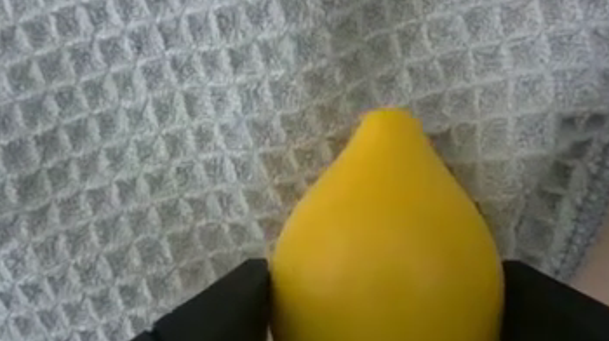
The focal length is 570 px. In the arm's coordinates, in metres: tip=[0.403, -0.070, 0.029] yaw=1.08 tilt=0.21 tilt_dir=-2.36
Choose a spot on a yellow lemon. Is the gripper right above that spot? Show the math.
Yellow lemon: at (387, 294)
Spot straight below the gripper: (382, 284)
Gap right in the picture ≈ 0.003 m
Gap up in the picture ≈ 0.007 m
Picture right, in the arm's axes = (cos(yaw), sin(yaw)) = (cos(1.08), sin(1.08)) = (0.471, 0.882)
Picture up, in the arm's axes = (-sin(yaw), cos(yaw)) = (-0.882, 0.471)
Move = gap right · picture right + gap up · picture up = 0.003 · (0.471, 0.882) + 0.007 · (-0.882, 0.471) = (-0.005, 0.006) m
Goal = tip + move = (0.403, -0.070) + (-0.005, 0.006) = (0.398, -0.064) m
Length of the move = √((-0.005)² + 0.006²) = 0.008 m
Lined up (within 0.02 m)? 0.008 < 0.02, so yes
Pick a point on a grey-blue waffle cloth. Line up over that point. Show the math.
Grey-blue waffle cloth: at (119, 129)
Spot straight below the gripper: (382, 284)
Gap right in the picture ≈ -0.058 m
Gap up in the picture ≈ 0.027 m
Picture right, in the arm's axes = (cos(yaw), sin(yaw)) = (cos(1.08), sin(1.08)) = (0.471, 0.882)
Picture up, in the arm's axes = (-sin(yaw), cos(yaw)) = (-0.882, 0.471)
Move = gap right · picture right + gap up · picture up = -0.058 · (0.471, 0.882) + 0.027 · (-0.882, 0.471) = (-0.051, -0.038) m
Goal = tip + move = (0.403, -0.070) + (-0.051, -0.038) = (0.352, -0.108) m
Length of the move = √((-0.051)² + (-0.038)²) = 0.064 m
Lined up already (within 0.02 m)? 0.064 ≥ 0.02, so no
